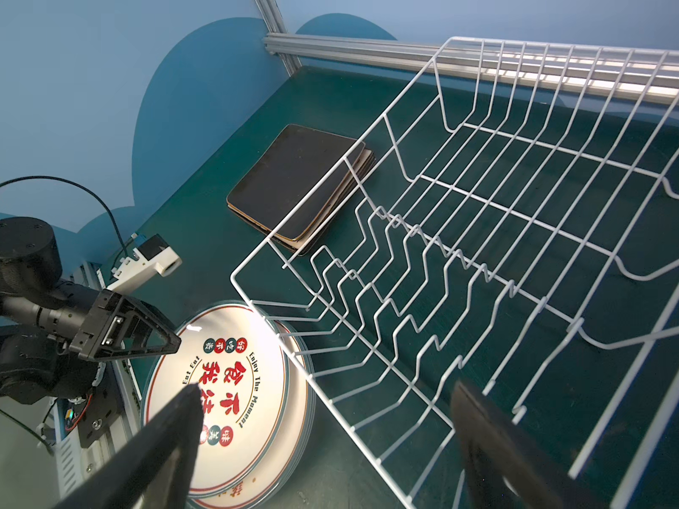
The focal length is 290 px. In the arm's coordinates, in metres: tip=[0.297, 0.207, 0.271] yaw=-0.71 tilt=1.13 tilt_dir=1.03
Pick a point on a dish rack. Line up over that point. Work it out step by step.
Dish rack: at (517, 262)
Going straight down, the gripper lands at: (407, 444)
Offset right in the picture: about 0.152 m
Offset up in the picture: about 0.157 m
Picture right, in the arm's axes = (cos(yaw), sin(yaw)) = (cos(-0.71), sin(-0.71)) = (0.758, -0.652)
Picture up, in the arm's axes = (-sin(yaw), cos(yaw)) = (0.652, 0.758)
Move = offset right * picture right + offset up * picture up = 0.152 * (0.758, -0.652) + 0.157 * (0.652, 0.758) = (0.218, 0.020) m
Target = tip + move = (0.297, 0.207) + (0.218, 0.020) = (0.515, 0.227) m
Length of the move = sqrt(0.218^2 + 0.020^2) = 0.219 m
Lined up before the move (within 0.02 m)? 0.219 >= 0.02, so no
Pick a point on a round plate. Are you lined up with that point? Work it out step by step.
Round plate: at (229, 357)
Going straight down, the gripper lands at: (407, 444)
Offset right in the picture: about -0.221 m
Offset up in the picture: about 0.093 m
Picture right, in the arm's axes = (cos(yaw), sin(yaw)) = (cos(-0.71), sin(-0.71)) = (0.758, -0.652)
Picture up, in the arm's axes = (-sin(yaw), cos(yaw)) = (0.652, 0.758)
Move = offset right * picture right + offset up * picture up = -0.221 * (0.758, -0.652) + 0.093 * (0.652, 0.758) = (-0.107, 0.215) m
Target = tip + move = (0.297, 0.207) + (-0.107, 0.215) = (0.190, 0.422) m
Length of the move = sqrt((-0.107)^2 + 0.215^2) = 0.240 m
Lined up (within 0.02 m)? 0.240 >= 0.02, so no
